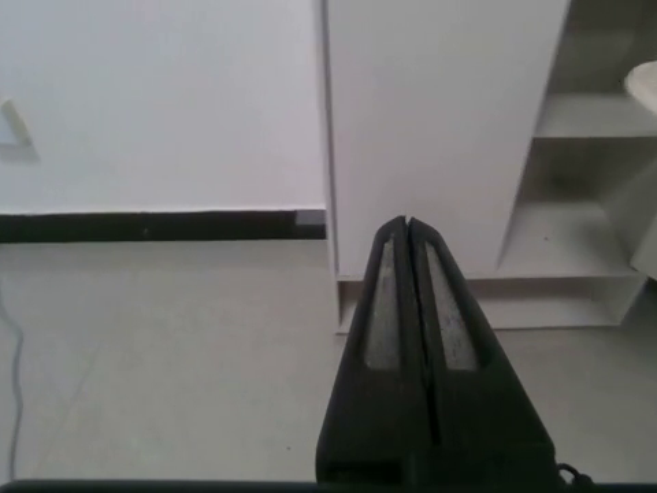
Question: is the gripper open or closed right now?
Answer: closed

Question: Estimate the distance from the camera to the spot at x=138, y=370. (in inches)
Answer: The camera is 28.1 inches from the spot at x=138, y=370.

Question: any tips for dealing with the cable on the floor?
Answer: lift it gently, don't yank it

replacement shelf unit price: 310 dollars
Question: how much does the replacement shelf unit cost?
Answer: the replacement shelf unit costs 310 dollars.

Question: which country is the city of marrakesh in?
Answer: morocco

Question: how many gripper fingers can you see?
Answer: two

